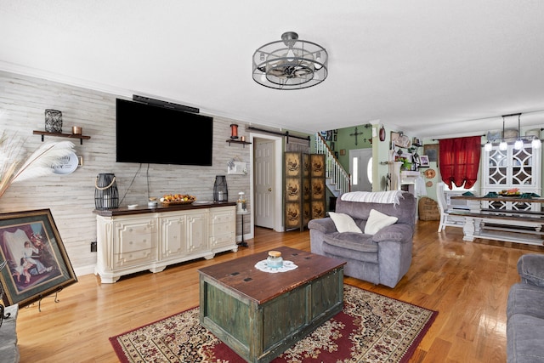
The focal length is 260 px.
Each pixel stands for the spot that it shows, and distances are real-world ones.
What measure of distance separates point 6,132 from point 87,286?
75.0 inches

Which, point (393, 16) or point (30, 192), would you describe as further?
point (30, 192)

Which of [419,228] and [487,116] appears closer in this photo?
[487,116]

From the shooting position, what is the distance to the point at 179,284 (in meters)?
3.04

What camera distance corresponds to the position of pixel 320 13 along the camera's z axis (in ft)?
6.28

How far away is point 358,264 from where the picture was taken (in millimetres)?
3033

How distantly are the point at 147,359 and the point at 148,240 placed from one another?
5.94ft

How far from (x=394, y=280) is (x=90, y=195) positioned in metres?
3.79

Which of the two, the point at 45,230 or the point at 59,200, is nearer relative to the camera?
the point at 45,230

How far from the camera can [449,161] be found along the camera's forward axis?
7.46 meters

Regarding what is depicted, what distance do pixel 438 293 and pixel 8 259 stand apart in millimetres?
4029

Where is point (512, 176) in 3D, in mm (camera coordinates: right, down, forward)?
(6141, -130, 6605)

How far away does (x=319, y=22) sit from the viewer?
6.66 feet

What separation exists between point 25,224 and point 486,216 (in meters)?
6.72

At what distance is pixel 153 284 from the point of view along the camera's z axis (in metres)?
3.04

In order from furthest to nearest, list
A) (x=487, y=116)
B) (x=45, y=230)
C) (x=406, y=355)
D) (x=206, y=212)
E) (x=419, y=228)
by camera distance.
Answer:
(x=419, y=228)
(x=487, y=116)
(x=206, y=212)
(x=45, y=230)
(x=406, y=355)

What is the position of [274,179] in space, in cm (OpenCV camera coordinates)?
(7, -4, 609)

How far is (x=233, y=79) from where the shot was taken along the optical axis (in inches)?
127

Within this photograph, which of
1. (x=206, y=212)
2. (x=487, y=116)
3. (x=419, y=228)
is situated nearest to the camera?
(x=206, y=212)

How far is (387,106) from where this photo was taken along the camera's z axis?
4.47 m

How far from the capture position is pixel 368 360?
1729mm

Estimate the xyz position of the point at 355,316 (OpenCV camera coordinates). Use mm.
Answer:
(735, 1186, 2275)

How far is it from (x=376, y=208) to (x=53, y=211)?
403 centimetres
